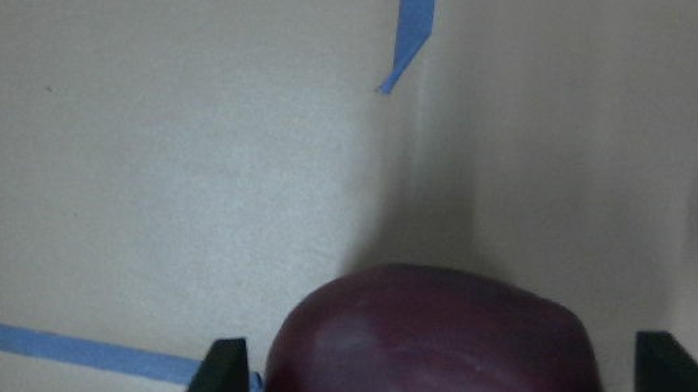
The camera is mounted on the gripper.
- I need to center on the maroon apple. Shift left or right?
(a) left
(b) right
- (a) left
